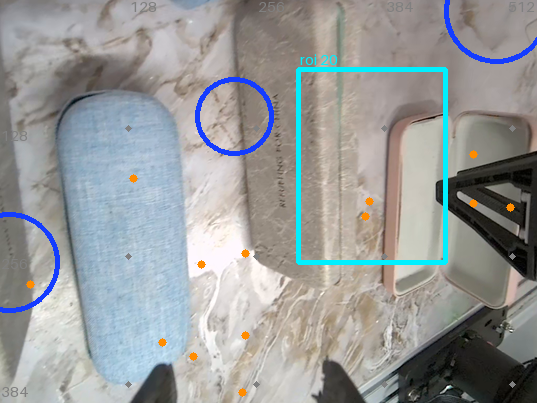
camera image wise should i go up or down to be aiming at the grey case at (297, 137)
Should be up.
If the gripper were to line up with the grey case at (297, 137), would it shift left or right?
The answer is right.
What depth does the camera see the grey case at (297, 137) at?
0.206 m.
